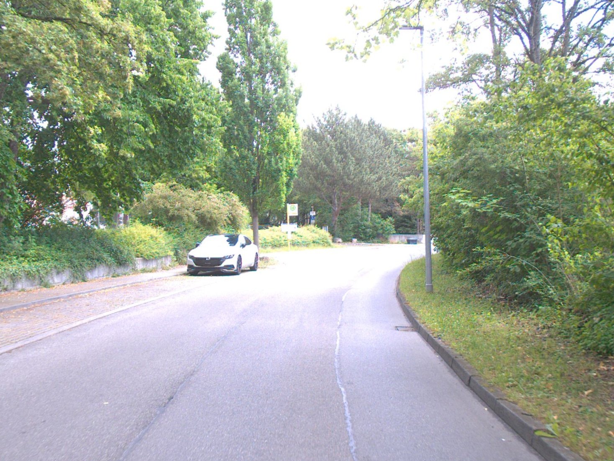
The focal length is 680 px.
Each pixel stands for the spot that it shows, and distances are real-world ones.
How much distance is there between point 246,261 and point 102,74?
14015 millimetres

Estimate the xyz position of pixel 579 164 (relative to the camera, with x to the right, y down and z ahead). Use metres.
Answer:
(3.38, -0.78, 8.55)

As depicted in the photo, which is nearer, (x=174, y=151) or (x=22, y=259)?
(x=22, y=259)

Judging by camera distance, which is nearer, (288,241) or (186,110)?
(186,110)

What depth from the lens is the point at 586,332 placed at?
844cm

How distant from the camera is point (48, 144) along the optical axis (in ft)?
71.3

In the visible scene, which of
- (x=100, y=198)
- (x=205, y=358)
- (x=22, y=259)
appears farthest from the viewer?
(x=100, y=198)

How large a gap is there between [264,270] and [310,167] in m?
44.1

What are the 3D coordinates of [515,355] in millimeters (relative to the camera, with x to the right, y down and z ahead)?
(2313, 1319, 7593)

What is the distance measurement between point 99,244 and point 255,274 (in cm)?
605

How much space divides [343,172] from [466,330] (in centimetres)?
6189

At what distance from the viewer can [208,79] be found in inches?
832

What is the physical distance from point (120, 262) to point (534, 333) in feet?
51.3

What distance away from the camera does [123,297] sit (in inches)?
609

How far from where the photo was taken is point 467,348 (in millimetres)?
8368

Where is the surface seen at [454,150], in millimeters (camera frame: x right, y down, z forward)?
(3579, -1856, 16601)

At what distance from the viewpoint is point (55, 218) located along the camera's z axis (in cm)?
2401

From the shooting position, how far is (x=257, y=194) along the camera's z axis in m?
30.4

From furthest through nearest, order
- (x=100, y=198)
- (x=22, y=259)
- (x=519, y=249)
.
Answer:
1. (x=100, y=198)
2. (x=22, y=259)
3. (x=519, y=249)

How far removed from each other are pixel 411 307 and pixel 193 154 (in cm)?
1085

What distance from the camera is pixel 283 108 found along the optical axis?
3027 centimetres

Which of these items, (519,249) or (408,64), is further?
(519,249)

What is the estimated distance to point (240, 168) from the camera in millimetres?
29680
